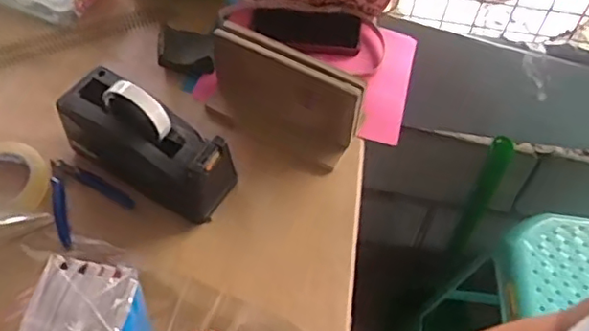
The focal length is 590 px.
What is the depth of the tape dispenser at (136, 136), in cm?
66.0
